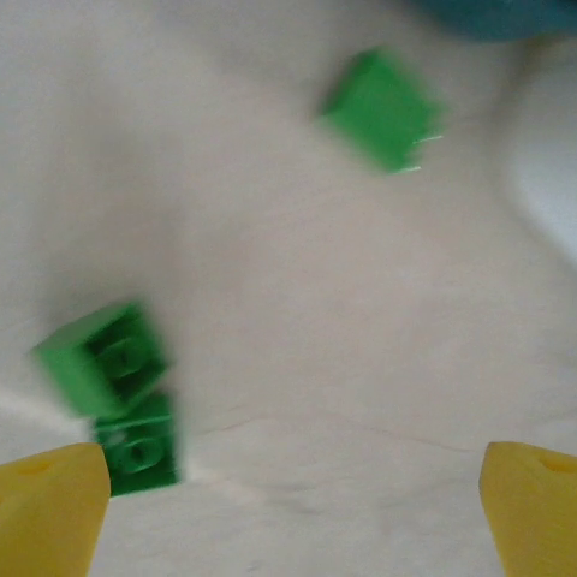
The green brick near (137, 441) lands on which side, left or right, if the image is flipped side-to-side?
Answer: Right.
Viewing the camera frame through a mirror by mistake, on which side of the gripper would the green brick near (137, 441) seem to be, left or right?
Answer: Right.
